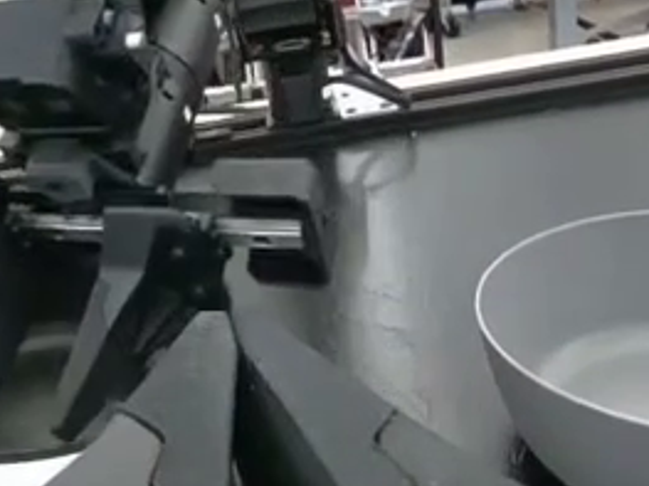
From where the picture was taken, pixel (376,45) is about 228.7 centimeters away.
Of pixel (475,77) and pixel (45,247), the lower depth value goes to pixel (45,247).
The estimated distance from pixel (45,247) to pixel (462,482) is 26.1 centimeters.
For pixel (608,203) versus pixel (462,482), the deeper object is pixel (608,203).
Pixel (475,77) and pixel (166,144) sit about 52.0 centimeters from each other.
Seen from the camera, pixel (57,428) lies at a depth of 25.0 centimeters.
